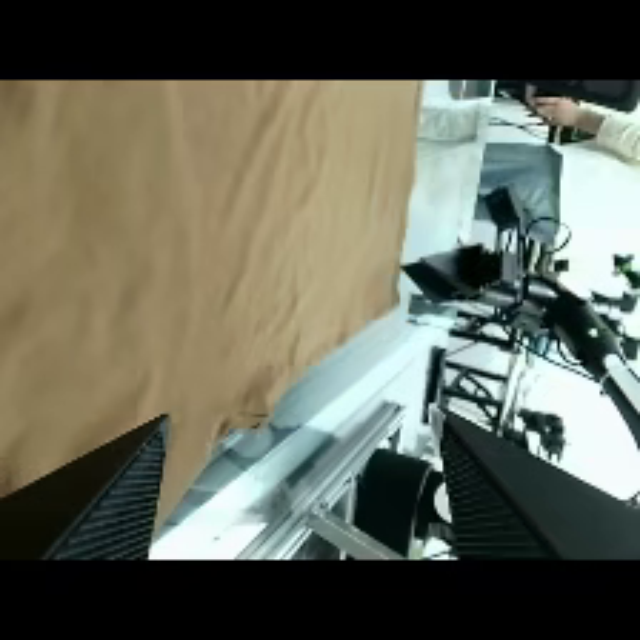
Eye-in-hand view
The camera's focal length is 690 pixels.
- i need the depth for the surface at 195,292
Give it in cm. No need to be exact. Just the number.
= 41
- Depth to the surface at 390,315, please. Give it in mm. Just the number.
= 914
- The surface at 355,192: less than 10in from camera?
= No
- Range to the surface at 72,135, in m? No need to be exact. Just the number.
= 0.29
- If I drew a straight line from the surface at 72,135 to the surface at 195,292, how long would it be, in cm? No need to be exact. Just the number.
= 14
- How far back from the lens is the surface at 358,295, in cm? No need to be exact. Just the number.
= 70
